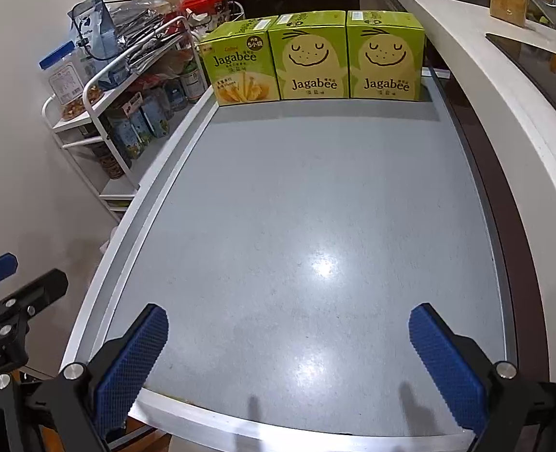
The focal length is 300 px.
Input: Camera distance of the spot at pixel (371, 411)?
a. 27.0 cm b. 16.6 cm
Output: b. 16.6 cm
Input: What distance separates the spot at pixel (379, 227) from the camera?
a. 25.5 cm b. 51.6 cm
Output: a. 25.5 cm
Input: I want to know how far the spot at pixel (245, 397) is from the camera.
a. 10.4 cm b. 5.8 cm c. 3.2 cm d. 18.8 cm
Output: d. 18.8 cm
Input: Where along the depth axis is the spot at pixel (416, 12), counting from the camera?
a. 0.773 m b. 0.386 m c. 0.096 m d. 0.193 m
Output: b. 0.386 m
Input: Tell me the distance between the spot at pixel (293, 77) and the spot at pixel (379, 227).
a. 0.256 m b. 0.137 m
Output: a. 0.256 m
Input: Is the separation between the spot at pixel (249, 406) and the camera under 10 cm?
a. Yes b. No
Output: b. No
